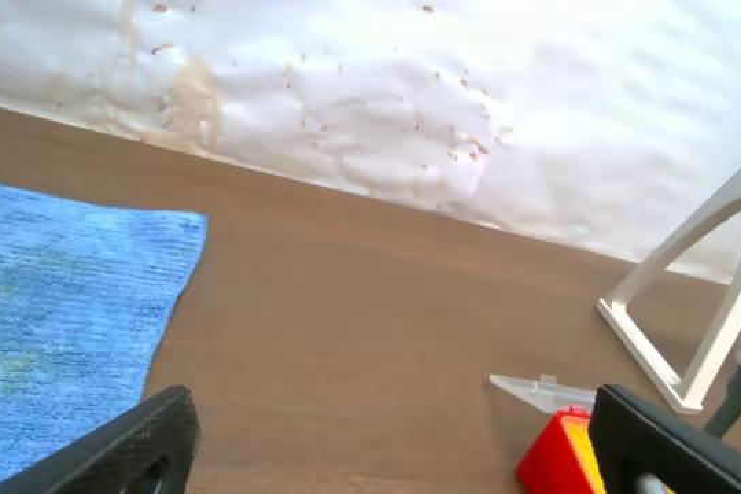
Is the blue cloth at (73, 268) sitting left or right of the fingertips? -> left
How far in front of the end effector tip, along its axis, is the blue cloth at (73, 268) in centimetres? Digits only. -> 20.4
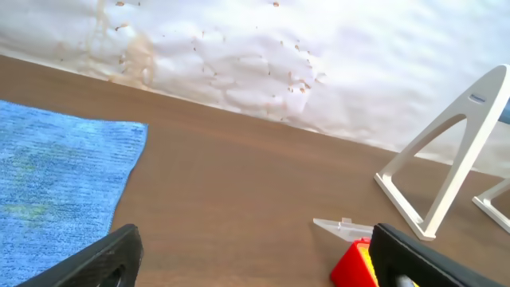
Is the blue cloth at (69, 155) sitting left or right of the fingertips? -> left
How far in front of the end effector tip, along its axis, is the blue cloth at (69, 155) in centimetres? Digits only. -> 20.3
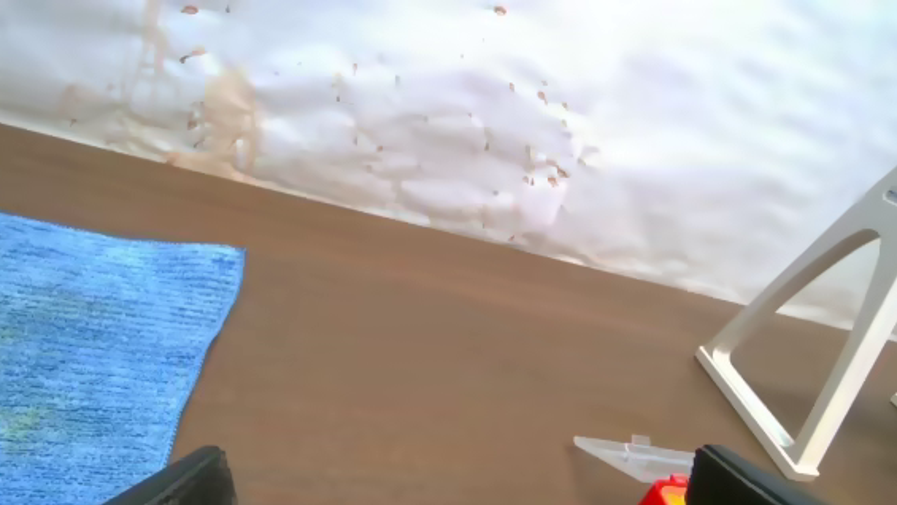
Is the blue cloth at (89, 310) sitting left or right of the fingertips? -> left
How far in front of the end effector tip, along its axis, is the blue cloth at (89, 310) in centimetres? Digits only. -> 20.4
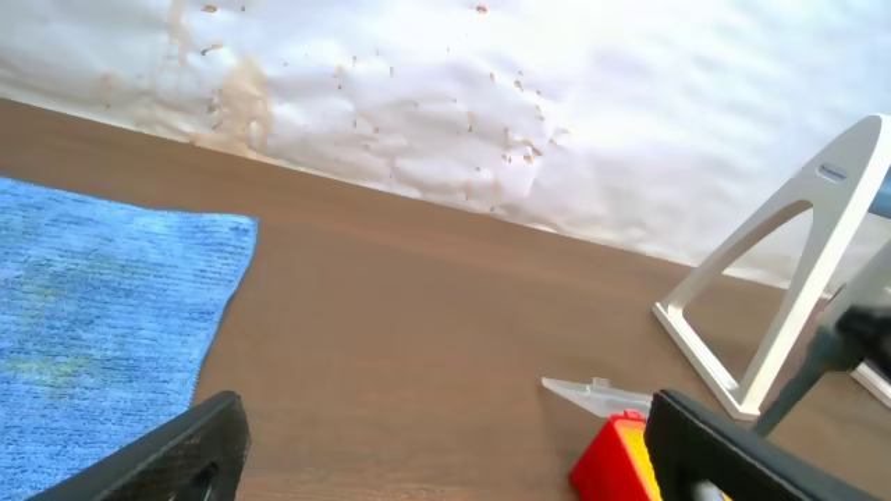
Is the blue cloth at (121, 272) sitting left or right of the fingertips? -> left
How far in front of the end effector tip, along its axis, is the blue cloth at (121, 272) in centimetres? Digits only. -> 20.4
